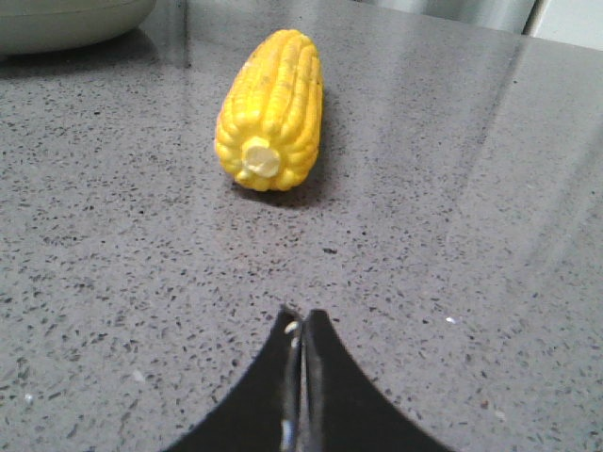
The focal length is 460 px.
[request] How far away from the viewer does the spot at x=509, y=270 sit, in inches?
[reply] 8.3 inches or so.
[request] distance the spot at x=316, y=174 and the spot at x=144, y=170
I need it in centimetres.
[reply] roughly 8.9 centimetres
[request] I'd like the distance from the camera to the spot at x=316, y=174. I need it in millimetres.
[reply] Its depth is about 252 millimetres.
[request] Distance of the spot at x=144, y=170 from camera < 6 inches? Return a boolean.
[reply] false
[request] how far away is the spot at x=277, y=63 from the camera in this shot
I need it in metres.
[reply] Maybe 0.243 metres.
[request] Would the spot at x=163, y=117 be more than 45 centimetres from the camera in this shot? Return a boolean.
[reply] false
